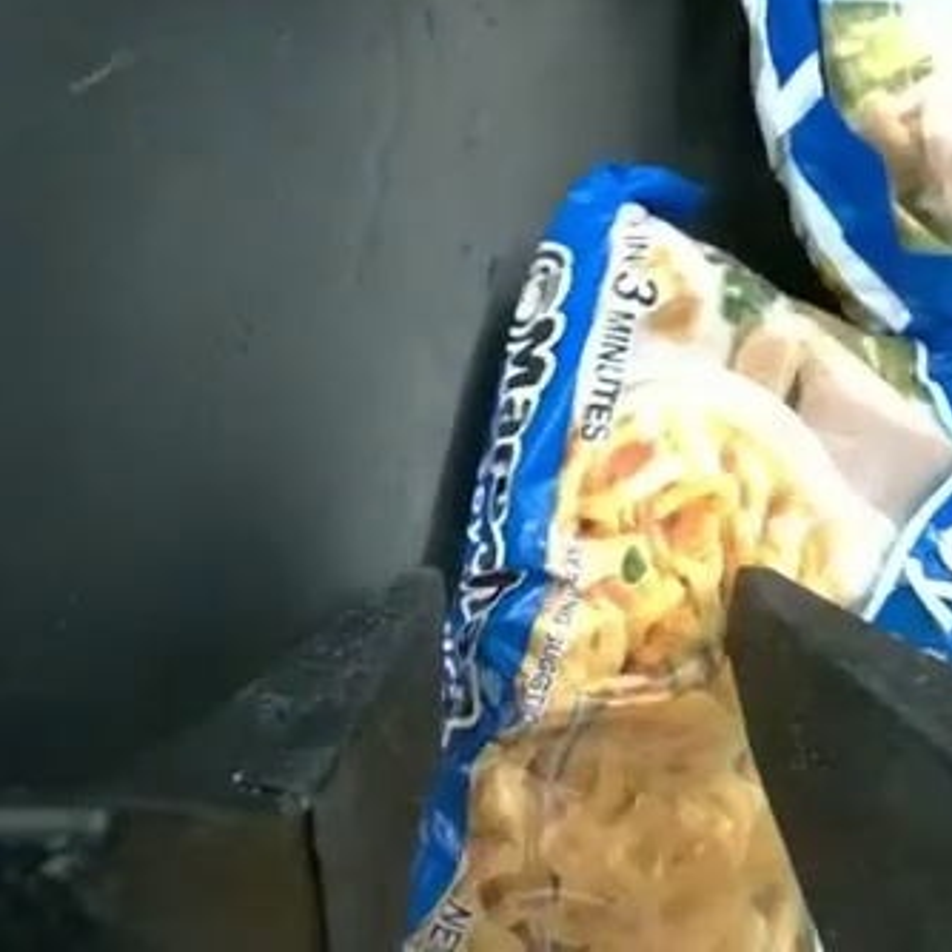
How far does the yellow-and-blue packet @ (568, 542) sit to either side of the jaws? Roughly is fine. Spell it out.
Three millimetres to the left.

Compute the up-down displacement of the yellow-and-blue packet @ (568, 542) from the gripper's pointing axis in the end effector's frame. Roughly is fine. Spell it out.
Seven millimetres up.

